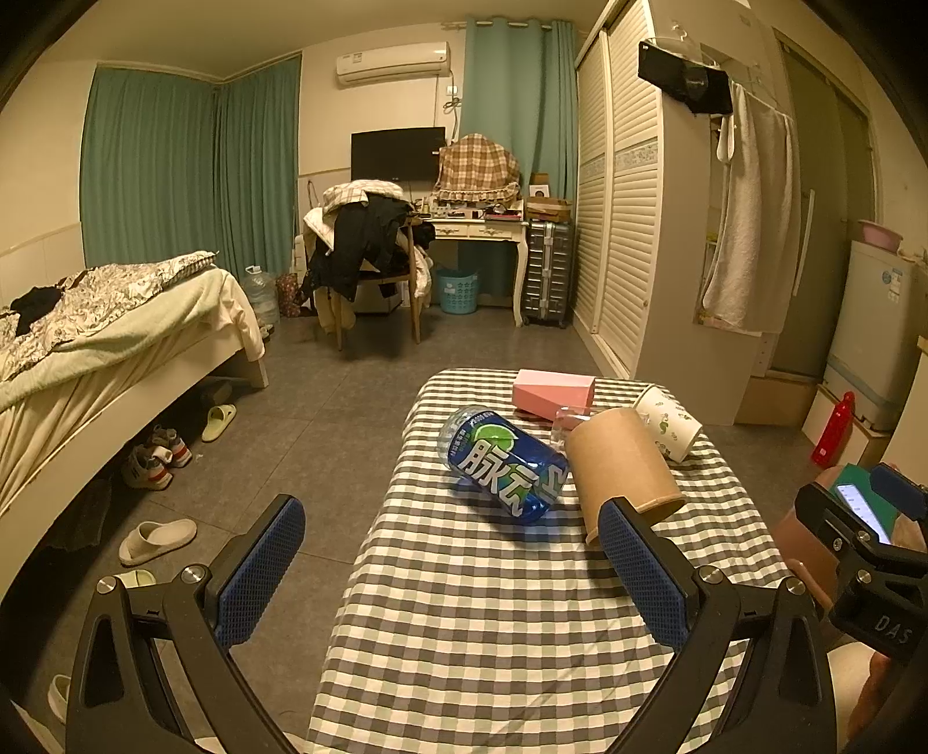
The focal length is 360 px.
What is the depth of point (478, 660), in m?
0.18
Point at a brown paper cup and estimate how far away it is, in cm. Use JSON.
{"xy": [624, 467], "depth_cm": 23.2}
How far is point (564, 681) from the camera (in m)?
0.17
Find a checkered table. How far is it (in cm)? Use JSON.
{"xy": [493, 615], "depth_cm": 21.7}
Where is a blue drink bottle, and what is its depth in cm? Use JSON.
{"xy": [502, 461], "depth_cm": 28.4}
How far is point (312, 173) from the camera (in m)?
2.42
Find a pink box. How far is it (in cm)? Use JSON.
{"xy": [554, 393], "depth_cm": 41.1}
